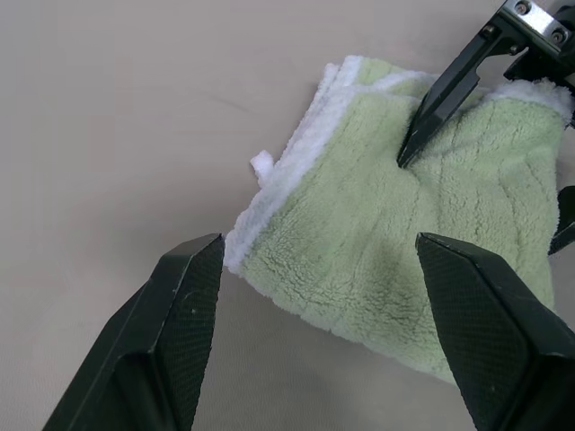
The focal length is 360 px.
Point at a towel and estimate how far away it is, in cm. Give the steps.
Location: (403, 242)
Opposite edges: (251, 200), (551, 238)
Apparent size = sqrt((551 - 251)**2 + (238 - 200)**2) = 302 px
True size ~ 11.7 cm
Distance = focal length * true size / apparent size = 360 * 11.7 / 302 = 13.9 cm
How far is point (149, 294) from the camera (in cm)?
6.7
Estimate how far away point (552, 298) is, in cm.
13.1
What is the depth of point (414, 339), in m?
0.117
